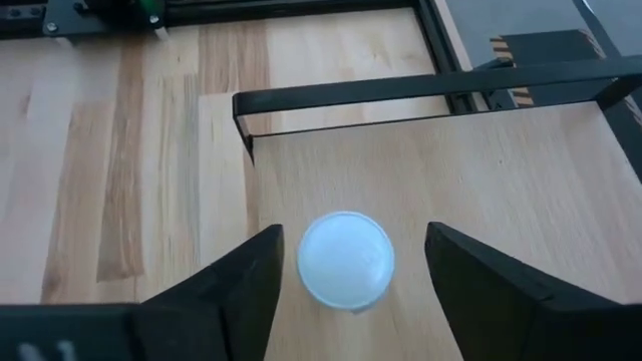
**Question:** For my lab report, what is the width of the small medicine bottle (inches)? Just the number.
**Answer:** 1.0

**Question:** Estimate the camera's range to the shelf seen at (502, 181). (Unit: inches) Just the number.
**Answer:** 6.4

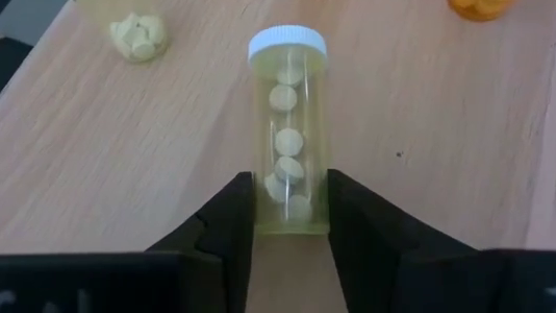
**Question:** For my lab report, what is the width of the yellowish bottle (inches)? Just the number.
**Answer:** 0.9

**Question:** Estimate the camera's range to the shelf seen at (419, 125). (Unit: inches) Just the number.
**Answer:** 4.6

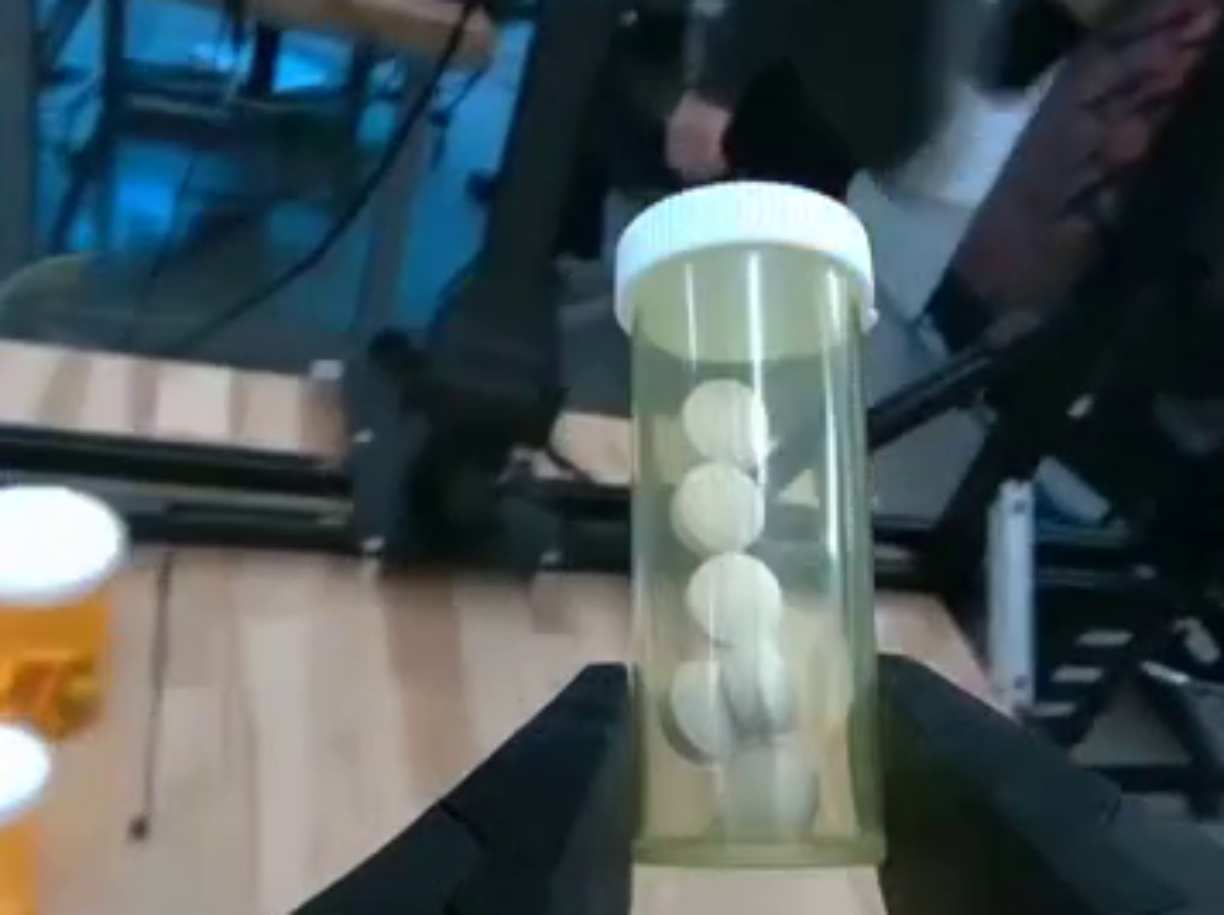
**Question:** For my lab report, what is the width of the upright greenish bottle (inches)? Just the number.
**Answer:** 0.9

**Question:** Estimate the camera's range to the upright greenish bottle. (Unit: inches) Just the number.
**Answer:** 3.9

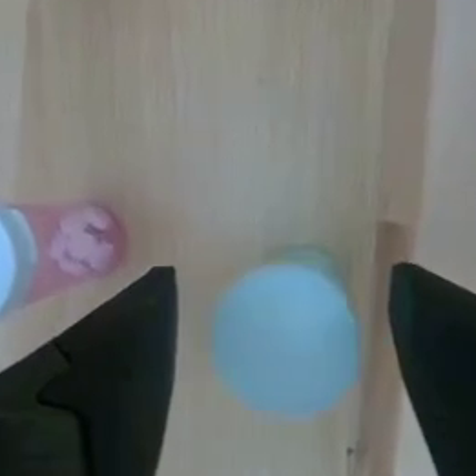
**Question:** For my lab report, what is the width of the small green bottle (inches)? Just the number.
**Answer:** 0.9

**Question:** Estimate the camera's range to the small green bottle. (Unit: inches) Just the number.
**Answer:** 3.7

